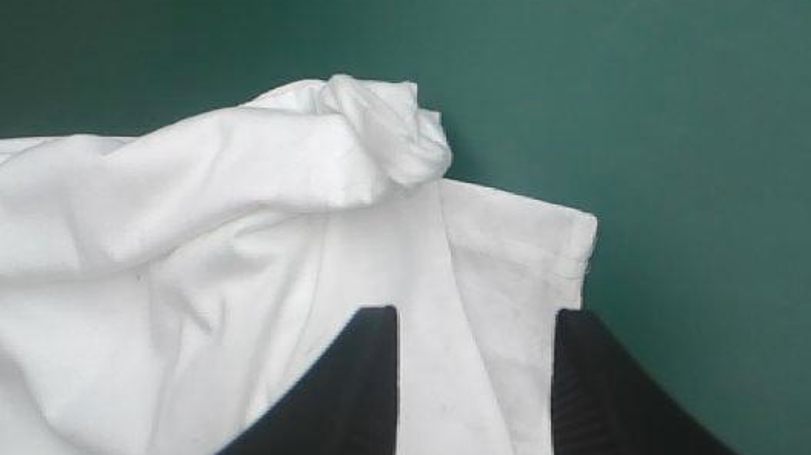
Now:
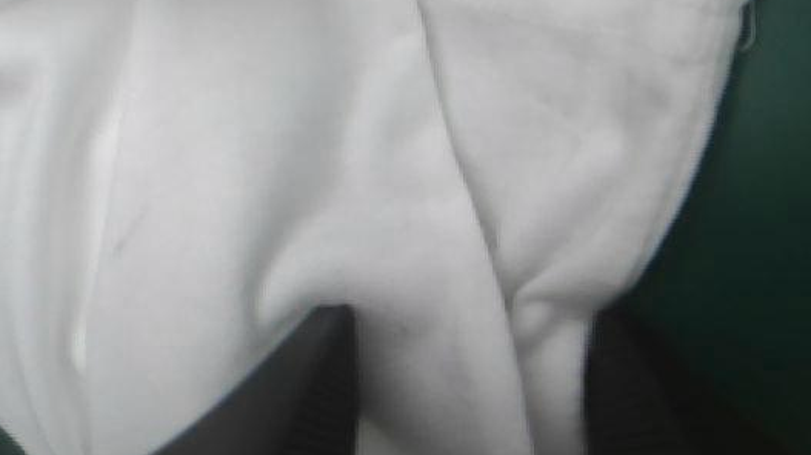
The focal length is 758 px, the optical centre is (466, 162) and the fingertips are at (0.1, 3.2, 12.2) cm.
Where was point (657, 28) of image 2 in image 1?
[559, 266]
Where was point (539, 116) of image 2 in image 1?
[499, 299]
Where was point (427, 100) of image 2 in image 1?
[452, 287]
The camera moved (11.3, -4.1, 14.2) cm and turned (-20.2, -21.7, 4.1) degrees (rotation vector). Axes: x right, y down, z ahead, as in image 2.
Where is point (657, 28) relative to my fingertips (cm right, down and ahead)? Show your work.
Match in image 1: (559, 266)
Lens distortion: small
With the camera's turn undone = (559, 266) rotated by (20.2, 21.7, -4.1) degrees = (887, -32)
Disparity in x = 887 - 657 = 230 px
Pixels from centre = 887 - 466 = 421 px
Depth = (focal length * move right - pixels from centre * move ahead) / disparity = (758 * 11.3 - 421 * 14.2) / 230 = (8565.4 - 5978.2) / 230 = 2587.2 / 230 = 11.2 cm
Right of the camera = (x - centre x) * depth / focal length = (657 - 466) * 11.2 / 758 = 2.8 cm
Down from the camera = (y - centre y) * depth / focal length = (28 - 162) * 11.2 / 758 = -2.0 cm
Offset = (right, down, depth) - fingertips = (2.8, -2.0, 11.2) - (0.1, 3.2, 12.2) = (2.7, -5.2, -1.0) cm
Is that point where the fingertips would close? no
